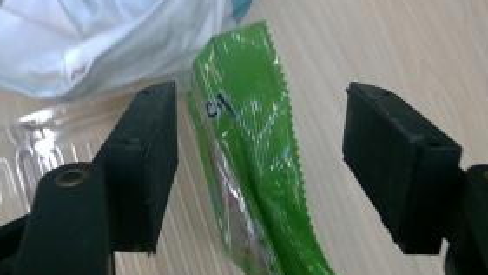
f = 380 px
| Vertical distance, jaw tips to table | 0.168 m |
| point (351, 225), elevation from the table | 0.000 m |
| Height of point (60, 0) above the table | 0.020 m |
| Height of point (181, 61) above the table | 0.076 m |
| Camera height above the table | 0.279 m |
